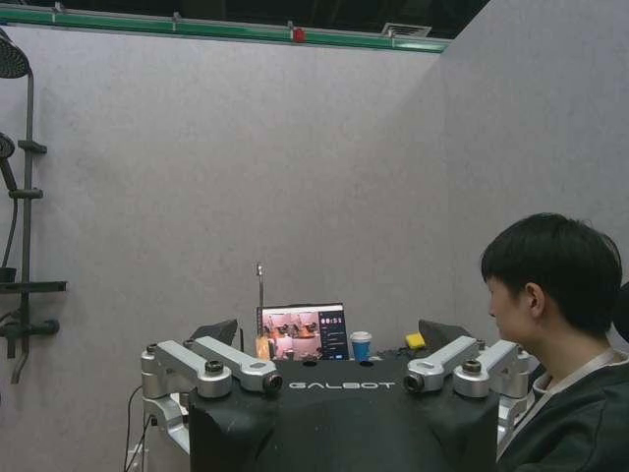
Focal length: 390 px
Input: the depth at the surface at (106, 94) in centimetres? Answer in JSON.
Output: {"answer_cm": 162}
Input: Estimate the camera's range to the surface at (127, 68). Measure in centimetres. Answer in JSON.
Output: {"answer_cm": 164}
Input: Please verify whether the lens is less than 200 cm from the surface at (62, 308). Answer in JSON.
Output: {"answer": true}
